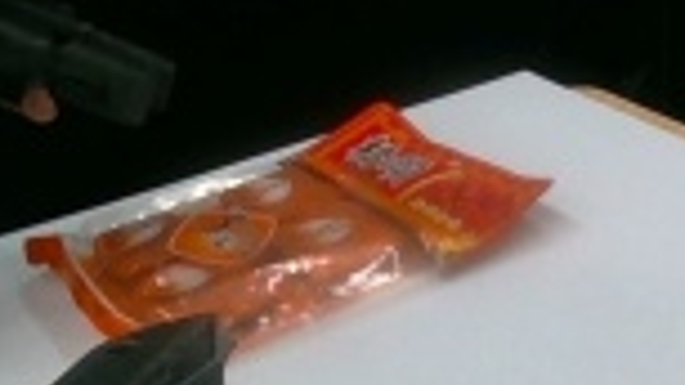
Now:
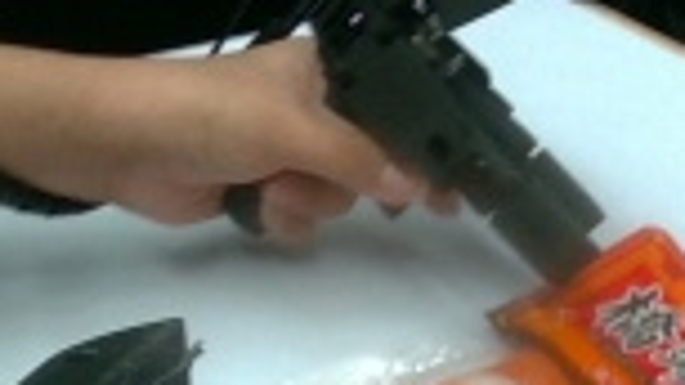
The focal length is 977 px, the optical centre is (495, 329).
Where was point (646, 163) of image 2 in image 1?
[639, 248]
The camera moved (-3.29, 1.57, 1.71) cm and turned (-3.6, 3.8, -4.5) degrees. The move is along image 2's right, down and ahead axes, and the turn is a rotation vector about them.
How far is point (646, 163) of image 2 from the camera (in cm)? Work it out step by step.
Match in image 1: (639, 248)
Lens distortion: small
With the camera's turn undone = (639, 248) rotated by (3.6, -3.8, 4.5) degrees = (582, 196)
Disparity in x = 582 - 646 = -64 px
Pixels from centre = 582 - 495 = 87 px
Depth = (focal length · move right - pixels from centre · move ahead) / disparity = (977 · (-3.29) - 87 · 1.71) / (-64) = (-3214.33 - 148.77) / (-64) = -3363.1 / (-64) = 52.5 cm
